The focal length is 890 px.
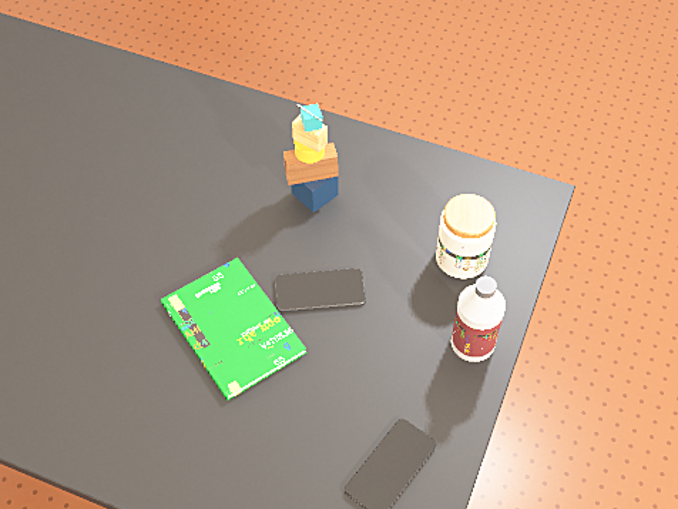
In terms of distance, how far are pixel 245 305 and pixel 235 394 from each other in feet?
0.49

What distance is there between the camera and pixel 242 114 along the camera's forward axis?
5.534 ft

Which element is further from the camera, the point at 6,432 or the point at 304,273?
the point at 304,273

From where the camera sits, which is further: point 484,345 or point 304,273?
point 304,273

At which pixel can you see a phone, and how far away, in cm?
(390, 468), 128.0 cm

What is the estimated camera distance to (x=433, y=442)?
51.21 inches

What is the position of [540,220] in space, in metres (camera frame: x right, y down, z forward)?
(0.349, -0.059, 1.539)

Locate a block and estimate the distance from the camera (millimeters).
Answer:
(309, 137), 1435 millimeters

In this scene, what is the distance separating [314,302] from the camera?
56.67 inches

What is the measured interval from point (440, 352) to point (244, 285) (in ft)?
1.10

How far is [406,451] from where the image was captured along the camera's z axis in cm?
129.4

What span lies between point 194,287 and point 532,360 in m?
1.15

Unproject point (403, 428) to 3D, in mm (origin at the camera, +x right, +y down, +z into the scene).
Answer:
(96, 257, 1314)

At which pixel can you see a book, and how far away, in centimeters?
(232, 328), 140.8 centimeters

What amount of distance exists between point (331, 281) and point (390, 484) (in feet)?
1.16

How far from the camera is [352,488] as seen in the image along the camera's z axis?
1.26 meters

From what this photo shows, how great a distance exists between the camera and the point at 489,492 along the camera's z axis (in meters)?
2.11

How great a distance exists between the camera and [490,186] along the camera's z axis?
62.33 inches

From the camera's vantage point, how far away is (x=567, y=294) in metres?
2.42

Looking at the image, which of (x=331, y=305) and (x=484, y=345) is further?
(x=331, y=305)
